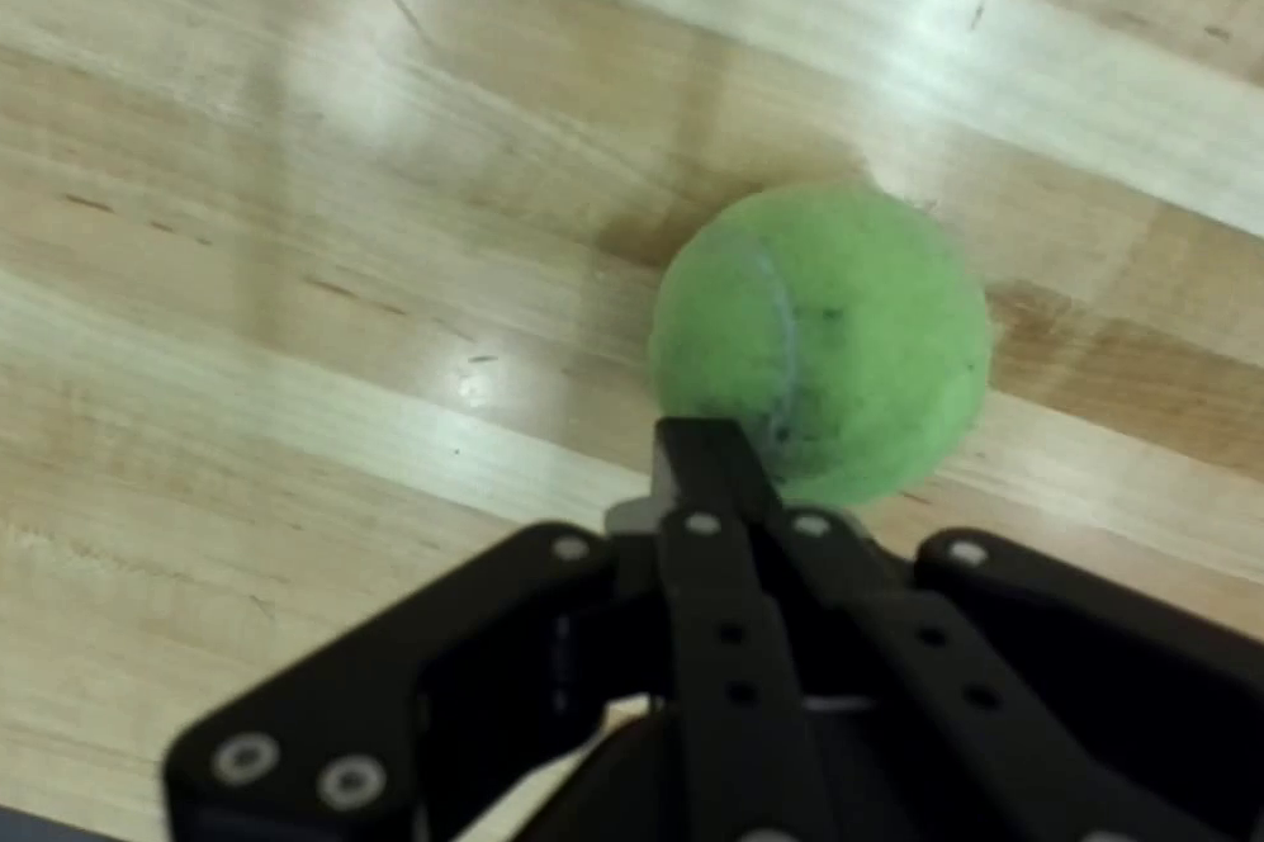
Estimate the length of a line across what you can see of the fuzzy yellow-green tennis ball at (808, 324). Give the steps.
True span ≈ 6.1 cm
Edge pixels: (688, 242), (968, 433)
Apparent span = sqrt((968 - 688)^2 + (433 - 242)^2) = 339 px
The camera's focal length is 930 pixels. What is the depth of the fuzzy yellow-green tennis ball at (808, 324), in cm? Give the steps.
Distance from the camera = focal length * true span / apparent span = 930 * 6.1 / 339 = 16.7 cm
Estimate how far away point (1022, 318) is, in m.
0.21
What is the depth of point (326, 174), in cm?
21.3
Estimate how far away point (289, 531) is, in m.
0.26
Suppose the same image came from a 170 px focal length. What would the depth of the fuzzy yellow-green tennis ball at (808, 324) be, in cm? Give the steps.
Distance from the camera = focal length * true span / apparent span = 170 * 6.1 / 339 = 3.1 cm
